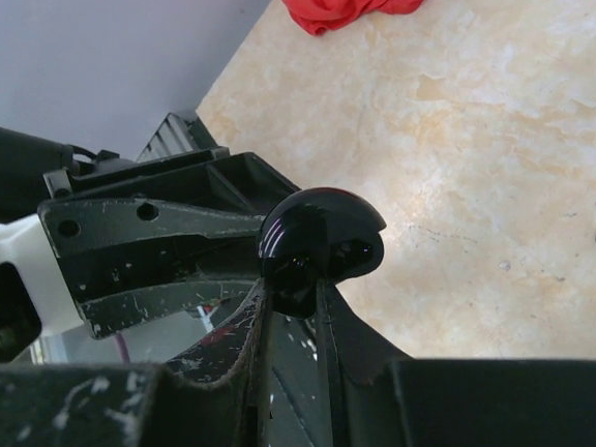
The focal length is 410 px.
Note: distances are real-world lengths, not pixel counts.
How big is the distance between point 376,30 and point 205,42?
30.1 cm

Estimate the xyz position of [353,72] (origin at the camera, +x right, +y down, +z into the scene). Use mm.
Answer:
(68, -183, 495)

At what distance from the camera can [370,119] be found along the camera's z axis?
1.530ft

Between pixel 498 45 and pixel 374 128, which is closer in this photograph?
pixel 498 45

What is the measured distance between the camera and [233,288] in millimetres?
181

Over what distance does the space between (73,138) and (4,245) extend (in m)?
0.548

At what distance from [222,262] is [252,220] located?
4.0 centimetres

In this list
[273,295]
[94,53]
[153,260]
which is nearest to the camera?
[273,295]

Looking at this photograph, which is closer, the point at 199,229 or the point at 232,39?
the point at 199,229

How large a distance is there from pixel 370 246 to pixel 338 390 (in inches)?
3.48

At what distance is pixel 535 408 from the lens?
30 mm

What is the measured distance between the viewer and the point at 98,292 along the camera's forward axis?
19.1 cm

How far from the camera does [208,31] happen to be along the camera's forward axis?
0.648 metres

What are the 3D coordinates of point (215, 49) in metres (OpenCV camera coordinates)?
(-0.135, -0.286, 0.672)

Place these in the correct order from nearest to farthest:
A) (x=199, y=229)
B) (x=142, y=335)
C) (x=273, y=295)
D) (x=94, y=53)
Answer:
(x=273, y=295)
(x=199, y=229)
(x=94, y=53)
(x=142, y=335)

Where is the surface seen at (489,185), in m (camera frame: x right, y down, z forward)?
(0.178, -0.035, 0.370)

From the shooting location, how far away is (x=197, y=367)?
0.230 ft

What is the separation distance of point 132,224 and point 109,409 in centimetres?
15.5

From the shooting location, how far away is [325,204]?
135 mm

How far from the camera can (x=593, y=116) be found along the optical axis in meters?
0.330

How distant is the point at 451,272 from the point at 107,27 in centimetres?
55.9

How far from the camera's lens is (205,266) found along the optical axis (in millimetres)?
196

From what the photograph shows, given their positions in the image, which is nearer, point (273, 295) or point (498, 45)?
point (273, 295)
